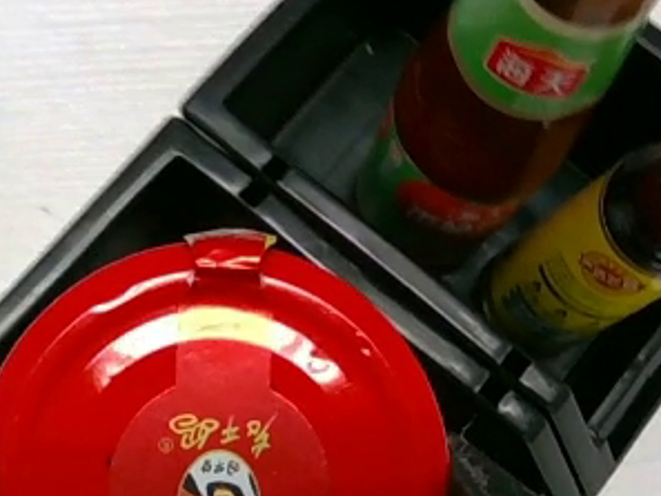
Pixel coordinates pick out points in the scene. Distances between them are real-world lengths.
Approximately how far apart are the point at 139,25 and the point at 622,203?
0.209 metres

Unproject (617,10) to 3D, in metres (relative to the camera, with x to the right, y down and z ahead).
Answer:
(0.056, -0.047, 0.184)

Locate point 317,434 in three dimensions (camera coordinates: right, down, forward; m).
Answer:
(-0.002, 0.025, 0.114)

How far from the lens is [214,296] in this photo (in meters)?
0.119

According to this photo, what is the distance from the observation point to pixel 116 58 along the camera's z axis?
1.153 ft

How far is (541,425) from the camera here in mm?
250

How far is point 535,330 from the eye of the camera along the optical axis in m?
0.303

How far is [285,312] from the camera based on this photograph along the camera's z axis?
4.71 inches

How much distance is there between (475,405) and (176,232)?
10.7 cm

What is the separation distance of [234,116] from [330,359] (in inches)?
6.75

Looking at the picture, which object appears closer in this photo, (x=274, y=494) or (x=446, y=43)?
(x=274, y=494)

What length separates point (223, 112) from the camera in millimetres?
263

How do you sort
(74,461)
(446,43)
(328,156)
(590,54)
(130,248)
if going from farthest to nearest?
1. (328,156)
2. (130,248)
3. (446,43)
4. (590,54)
5. (74,461)

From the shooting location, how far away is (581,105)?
8.55 inches

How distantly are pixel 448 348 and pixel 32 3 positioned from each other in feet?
0.734

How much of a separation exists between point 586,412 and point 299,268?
0.195 m

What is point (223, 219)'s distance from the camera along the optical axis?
26.6cm

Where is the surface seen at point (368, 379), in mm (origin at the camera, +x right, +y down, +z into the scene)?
(5, 18, 119)

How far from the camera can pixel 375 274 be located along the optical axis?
10.08 inches

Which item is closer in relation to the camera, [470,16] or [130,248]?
[470,16]

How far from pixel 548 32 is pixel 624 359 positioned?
5.70 inches

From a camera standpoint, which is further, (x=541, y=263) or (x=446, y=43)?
(x=541, y=263)

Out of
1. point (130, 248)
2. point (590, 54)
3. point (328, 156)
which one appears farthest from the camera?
point (328, 156)
